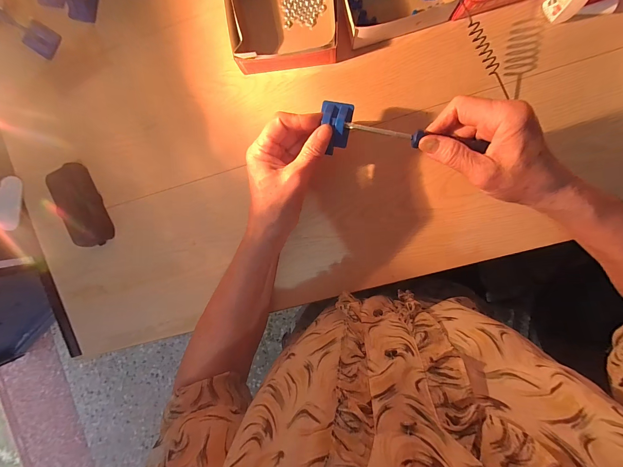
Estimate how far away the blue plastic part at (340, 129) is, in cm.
28.7
